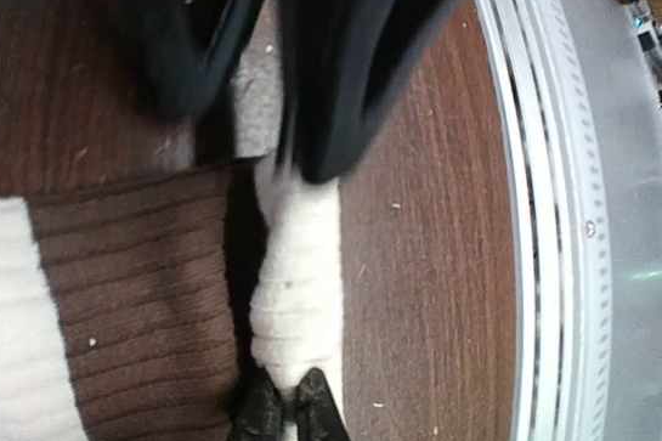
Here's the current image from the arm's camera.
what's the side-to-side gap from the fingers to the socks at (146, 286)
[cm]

Left: 3.2 cm

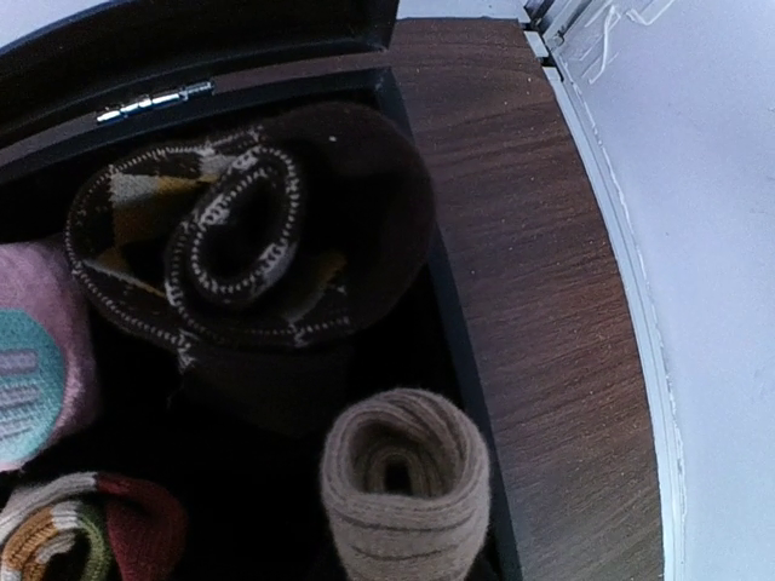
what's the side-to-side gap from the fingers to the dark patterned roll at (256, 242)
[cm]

Left: 2.7 cm

